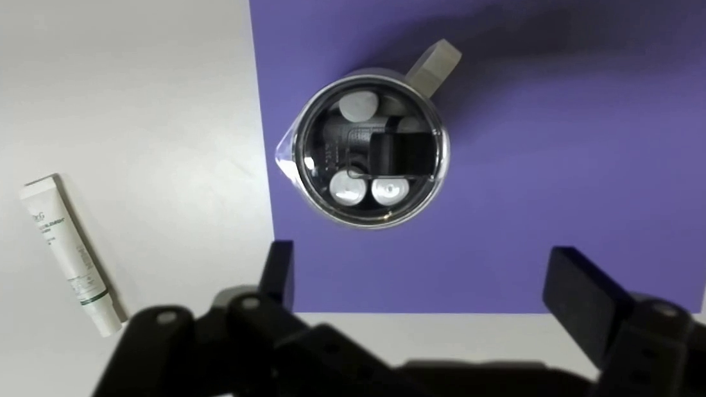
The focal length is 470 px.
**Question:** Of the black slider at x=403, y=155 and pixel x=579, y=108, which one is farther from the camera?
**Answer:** pixel x=579, y=108

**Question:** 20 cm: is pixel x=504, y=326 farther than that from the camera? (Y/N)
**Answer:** Y

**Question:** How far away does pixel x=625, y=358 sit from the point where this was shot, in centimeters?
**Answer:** approx. 9.2 cm

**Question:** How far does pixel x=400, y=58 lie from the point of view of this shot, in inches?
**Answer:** approx. 13.0 in

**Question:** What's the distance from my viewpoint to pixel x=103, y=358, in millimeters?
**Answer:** approx. 427 mm

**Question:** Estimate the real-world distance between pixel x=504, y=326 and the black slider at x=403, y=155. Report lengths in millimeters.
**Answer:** approx. 209 mm

